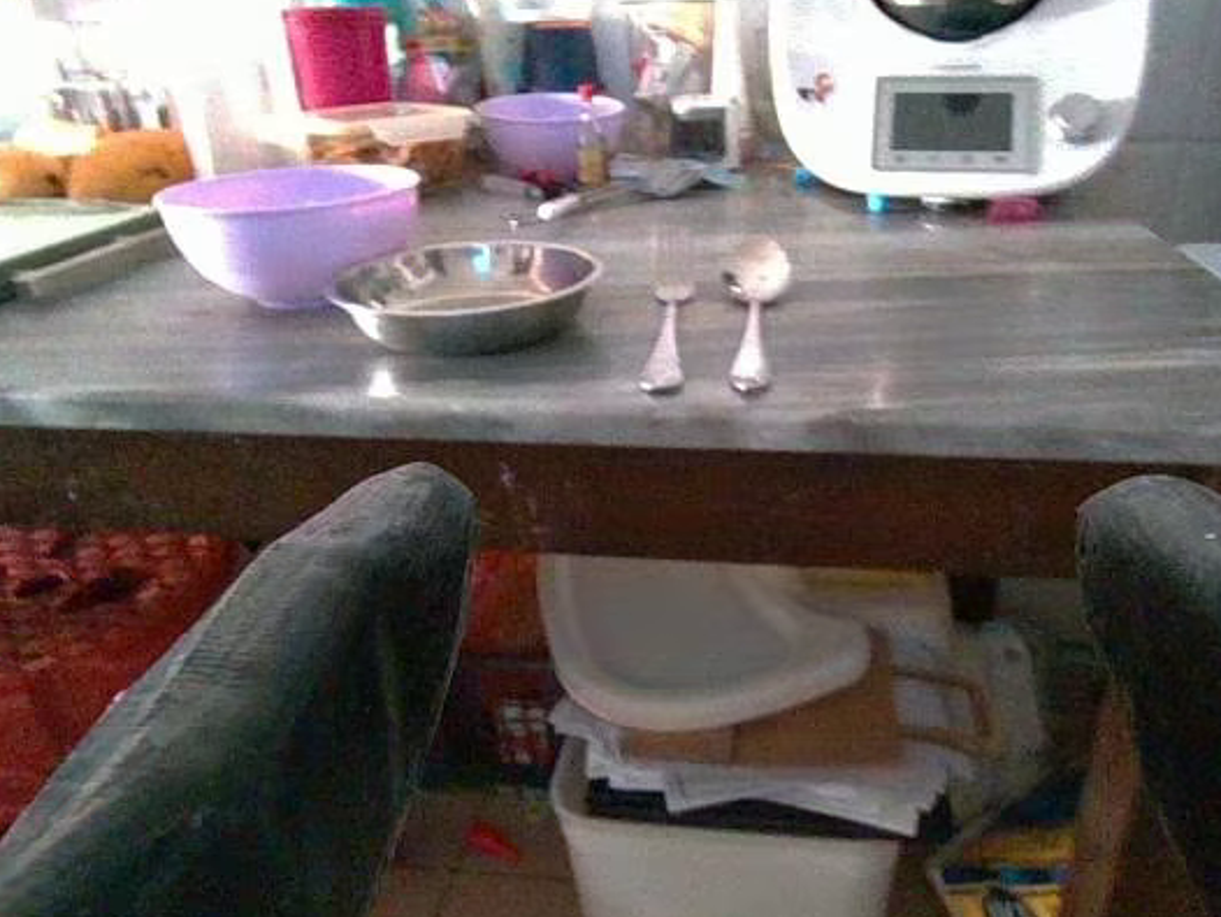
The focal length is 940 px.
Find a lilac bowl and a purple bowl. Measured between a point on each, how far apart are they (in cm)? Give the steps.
Lilac bowl: pixel (272, 235), depth ~ 48.0 cm
Purple bowl: pixel (530, 128), depth ~ 81.9 cm
Gap in the image plane ~ 18.6 cm
Depth gap = 81.9 - 48.0 = 33.9 cm
Distance = sqrt(gap in the image plane**2 + depth gap**2) = sqrt(18.6**2 + 33.9**2) = 38.7 cm
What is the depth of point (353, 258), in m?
0.507
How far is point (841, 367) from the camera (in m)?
0.432
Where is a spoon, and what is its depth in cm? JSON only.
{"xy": [757, 279], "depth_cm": 53.3}
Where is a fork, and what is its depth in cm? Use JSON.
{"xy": [674, 291], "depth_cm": 53.0}
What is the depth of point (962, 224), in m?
0.691
